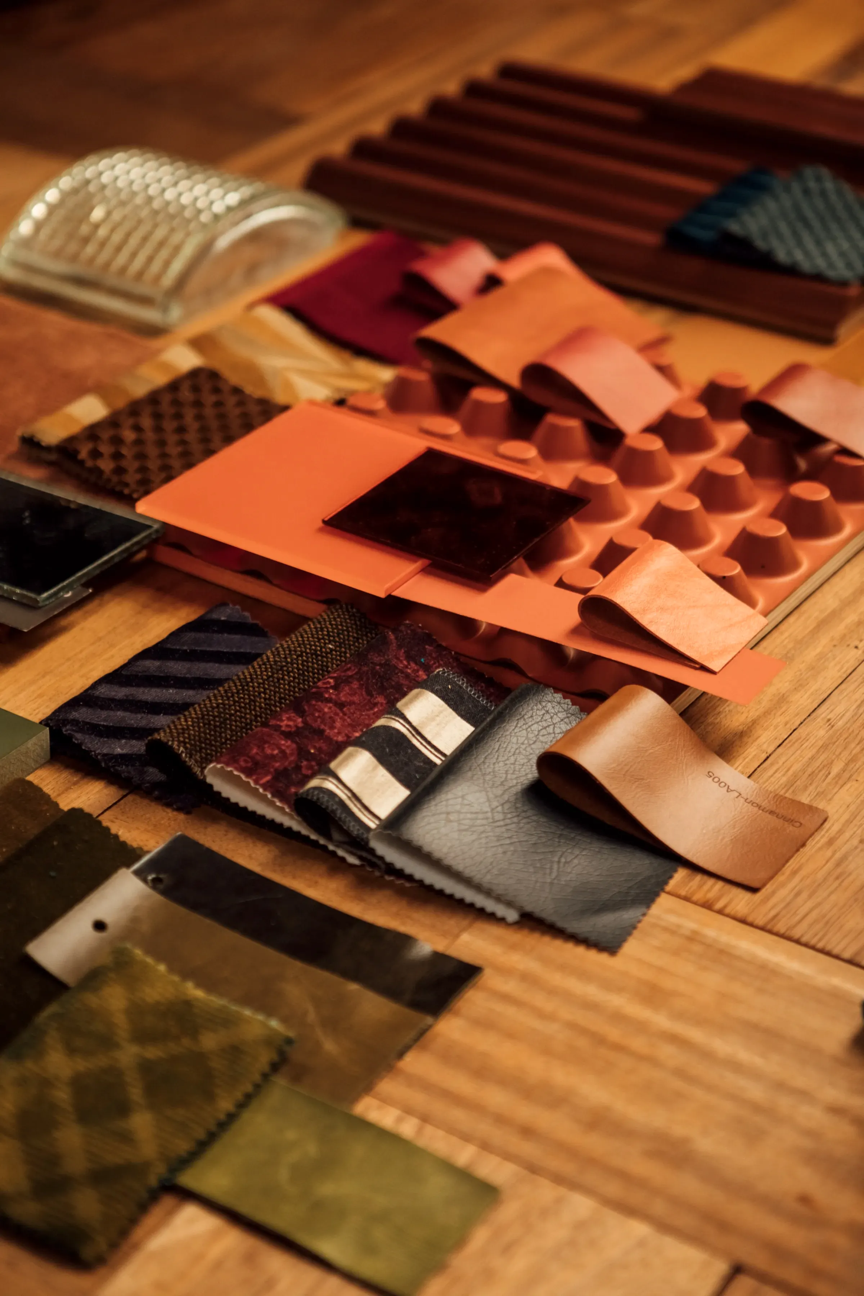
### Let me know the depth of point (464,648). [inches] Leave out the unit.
33.1

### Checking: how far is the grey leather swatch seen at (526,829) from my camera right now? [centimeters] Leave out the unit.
75.7

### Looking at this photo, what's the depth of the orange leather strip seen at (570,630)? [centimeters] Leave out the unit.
81.4

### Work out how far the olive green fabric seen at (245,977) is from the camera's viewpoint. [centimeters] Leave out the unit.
70.6

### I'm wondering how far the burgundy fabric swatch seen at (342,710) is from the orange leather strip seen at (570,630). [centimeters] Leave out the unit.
8.8

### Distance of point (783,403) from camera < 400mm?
No

